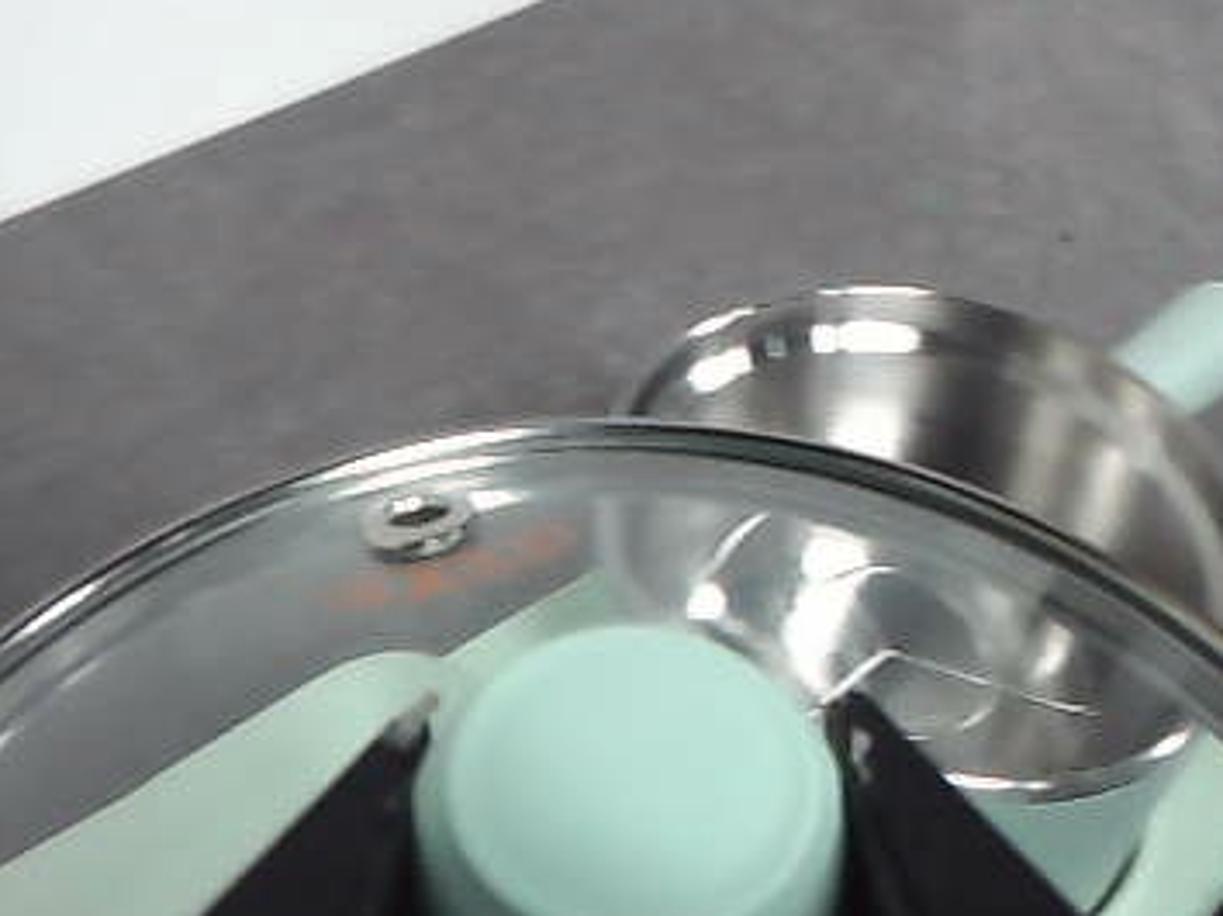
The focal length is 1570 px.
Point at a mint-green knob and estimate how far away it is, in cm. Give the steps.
Position in the image: (630, 796)
Opposite edges: (423, 864), (837, 864)
Size in pixels = 837 - 423 = 414 px
Real size ≈ 2.8 cm
Depth = focal length × real size / size in pixels = 1570 × 2.8 / 414 = 10.6 cm
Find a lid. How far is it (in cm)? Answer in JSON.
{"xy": [63, 803], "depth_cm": 16.0}
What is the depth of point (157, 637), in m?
0.17
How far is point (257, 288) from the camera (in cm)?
63.1
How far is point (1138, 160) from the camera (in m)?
0.73
